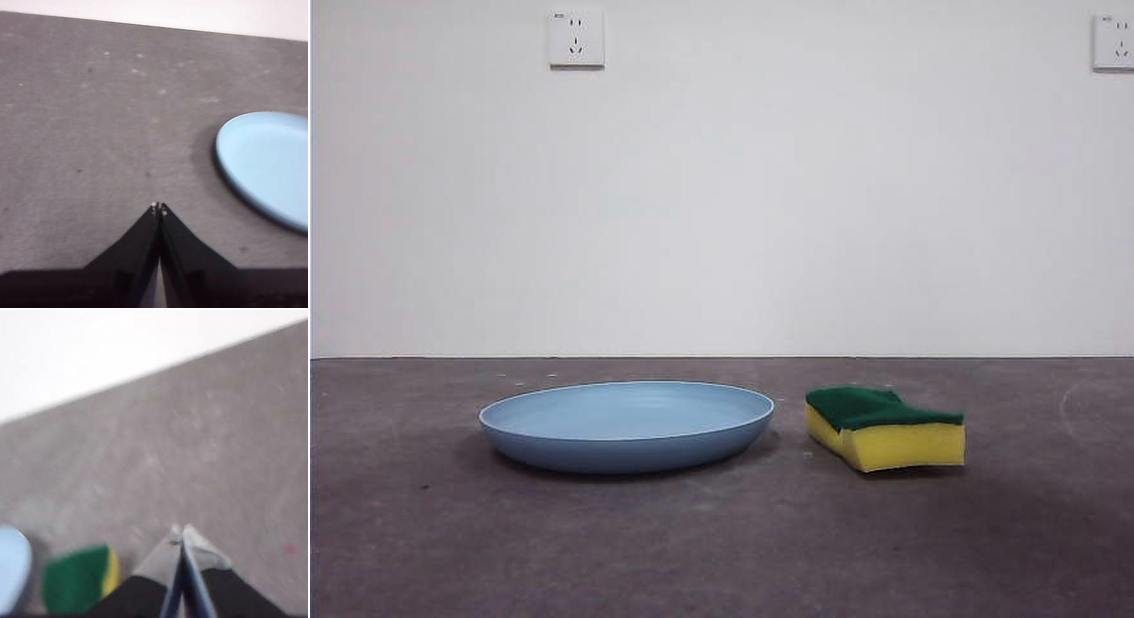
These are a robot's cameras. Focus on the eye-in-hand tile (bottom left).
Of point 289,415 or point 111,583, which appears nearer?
point 111,583

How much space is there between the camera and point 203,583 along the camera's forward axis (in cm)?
9.2

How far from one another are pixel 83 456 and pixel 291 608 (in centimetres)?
41.5

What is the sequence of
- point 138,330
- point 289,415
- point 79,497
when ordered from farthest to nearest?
1. point 138,330
2. point 79,497
3. point 289,415

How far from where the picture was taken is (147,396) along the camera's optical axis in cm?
71.3

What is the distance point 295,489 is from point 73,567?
214mm

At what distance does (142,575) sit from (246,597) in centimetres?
2.6

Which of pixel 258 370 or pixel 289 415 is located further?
pixel 258 370

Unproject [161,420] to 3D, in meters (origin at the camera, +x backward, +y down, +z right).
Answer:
(-0.609, -0.067, 0.012)

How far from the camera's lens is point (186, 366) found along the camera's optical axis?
76.0 centimetres

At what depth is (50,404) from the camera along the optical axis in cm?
87.8

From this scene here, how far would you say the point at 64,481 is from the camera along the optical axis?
0.57 meters

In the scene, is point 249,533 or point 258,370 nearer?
point 249,533

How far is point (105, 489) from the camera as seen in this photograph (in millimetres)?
509

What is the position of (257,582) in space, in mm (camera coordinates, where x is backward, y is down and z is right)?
(-304, 92, 80)

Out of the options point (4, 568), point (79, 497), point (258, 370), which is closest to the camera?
point (4, 568)

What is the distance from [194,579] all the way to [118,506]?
0.38 metres

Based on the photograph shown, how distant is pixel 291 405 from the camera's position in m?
0.49

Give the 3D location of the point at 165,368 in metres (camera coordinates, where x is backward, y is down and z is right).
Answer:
(-0.795, -0.192, 0.024)

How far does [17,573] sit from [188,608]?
346 mm

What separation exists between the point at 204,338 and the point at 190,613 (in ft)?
2.31

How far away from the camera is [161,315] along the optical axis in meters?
0.74

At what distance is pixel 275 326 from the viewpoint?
0.72 metres
